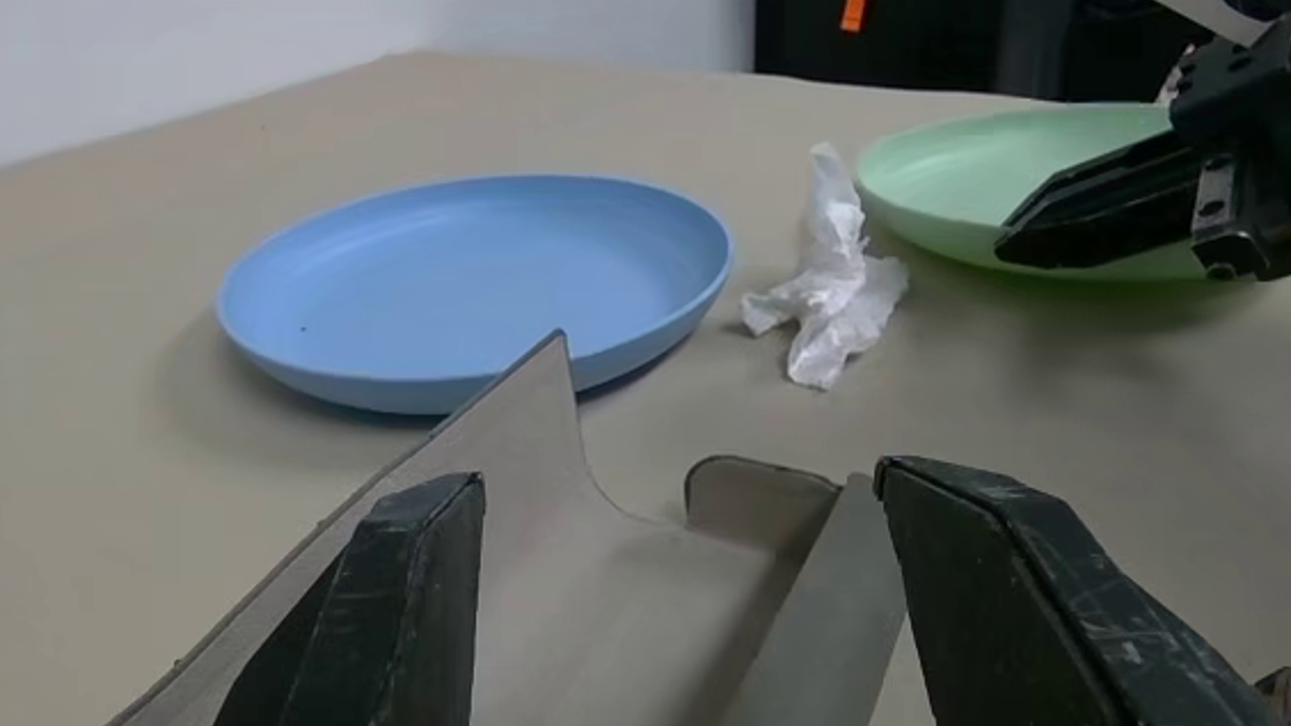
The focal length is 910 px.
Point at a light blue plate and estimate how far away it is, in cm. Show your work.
Location: (394, 301)
Edge pixels: (231, 335), (731, 247)
Size in pixels = √((731 - 231)² + (335 - 247)²) = 508 px
Actual size ≈ 18.1 cm
Distance = focal length × actual size / size in pixels = 910 × 18.1 / 508 = 32.4 cm
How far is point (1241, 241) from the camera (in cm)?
21.7
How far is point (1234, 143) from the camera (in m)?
0.23
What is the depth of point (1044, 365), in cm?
29.2
